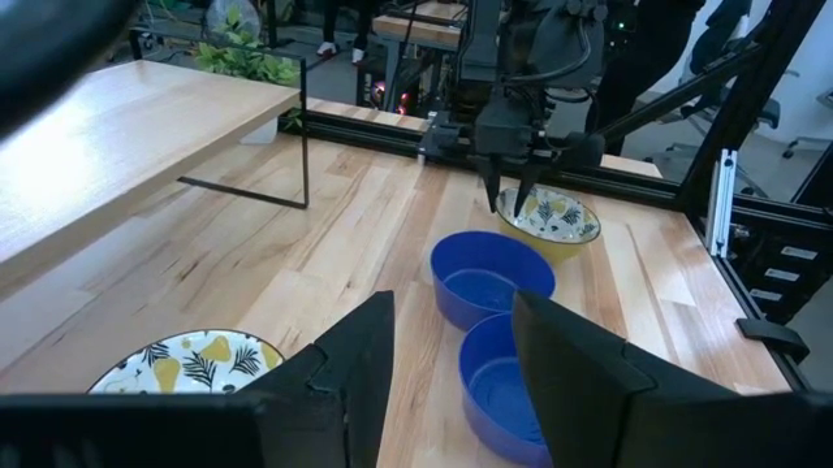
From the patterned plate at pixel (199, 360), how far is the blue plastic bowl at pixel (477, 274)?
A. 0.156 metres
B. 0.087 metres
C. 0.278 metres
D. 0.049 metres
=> C.
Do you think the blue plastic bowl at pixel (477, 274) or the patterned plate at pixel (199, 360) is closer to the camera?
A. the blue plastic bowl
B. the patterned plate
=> B.
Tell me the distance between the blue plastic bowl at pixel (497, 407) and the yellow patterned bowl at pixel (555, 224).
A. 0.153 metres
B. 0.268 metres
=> B.
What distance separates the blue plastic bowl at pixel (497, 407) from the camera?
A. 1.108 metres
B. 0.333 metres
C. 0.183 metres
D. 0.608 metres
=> B.
